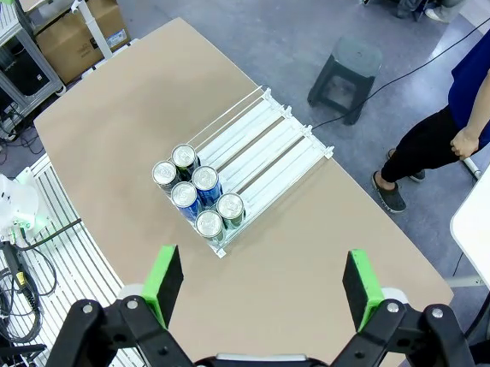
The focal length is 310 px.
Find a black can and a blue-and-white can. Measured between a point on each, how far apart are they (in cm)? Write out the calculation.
Black can: pixel (185, 157), depth ≈ 62.6 cm
Blue-and-white can: pixel (205, 180), depth ≈ 59.3 cm
Gap in the image plane ≈ 6.7 cm
Depth gap = 62.6 - 59.3 = 3.3 cm
Straight-line distance = √(gap in the image plane² + depth gap²) = √(6.7² + 3.3²) = 7.5 cm
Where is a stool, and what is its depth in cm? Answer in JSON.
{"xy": [354, 61], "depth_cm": 147.8}
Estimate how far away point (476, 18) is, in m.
2.354
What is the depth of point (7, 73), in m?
1.603
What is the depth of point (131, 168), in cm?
74.6
